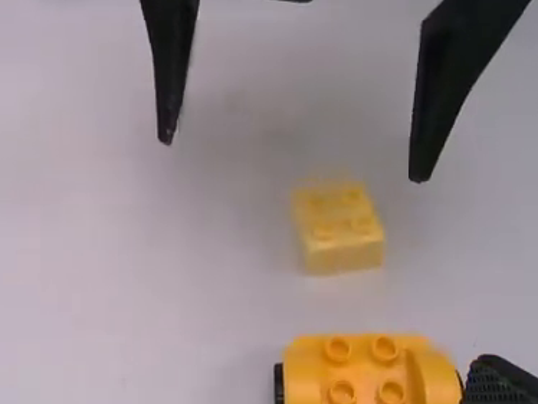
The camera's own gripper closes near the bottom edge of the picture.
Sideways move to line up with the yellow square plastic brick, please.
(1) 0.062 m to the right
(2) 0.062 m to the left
1
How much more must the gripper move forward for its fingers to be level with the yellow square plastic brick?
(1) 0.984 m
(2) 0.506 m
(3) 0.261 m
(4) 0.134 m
4
